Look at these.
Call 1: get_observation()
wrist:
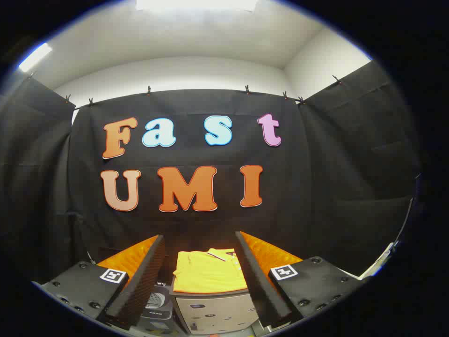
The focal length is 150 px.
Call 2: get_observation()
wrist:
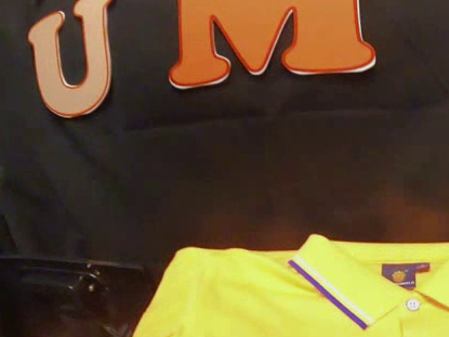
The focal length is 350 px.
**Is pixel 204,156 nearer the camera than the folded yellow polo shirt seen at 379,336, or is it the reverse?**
The folded yellow polo shirt seen at 379,336

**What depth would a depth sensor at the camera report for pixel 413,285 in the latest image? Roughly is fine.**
0.25 m

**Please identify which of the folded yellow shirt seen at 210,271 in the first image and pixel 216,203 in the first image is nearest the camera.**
The folded yellow shirt seen at 210,271 in the first image

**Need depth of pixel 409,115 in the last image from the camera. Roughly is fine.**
0.58 m

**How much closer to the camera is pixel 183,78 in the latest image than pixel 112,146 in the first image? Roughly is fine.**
0.21 m

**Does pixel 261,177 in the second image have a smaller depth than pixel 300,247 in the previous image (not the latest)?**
Yep

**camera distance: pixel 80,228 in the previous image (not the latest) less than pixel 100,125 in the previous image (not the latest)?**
Yep

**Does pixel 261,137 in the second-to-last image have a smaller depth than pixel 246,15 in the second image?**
Nope

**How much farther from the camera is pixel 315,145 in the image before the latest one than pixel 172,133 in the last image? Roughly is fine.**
0.49 m

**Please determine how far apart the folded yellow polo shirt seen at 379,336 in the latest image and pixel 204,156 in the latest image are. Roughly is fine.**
0.57 m

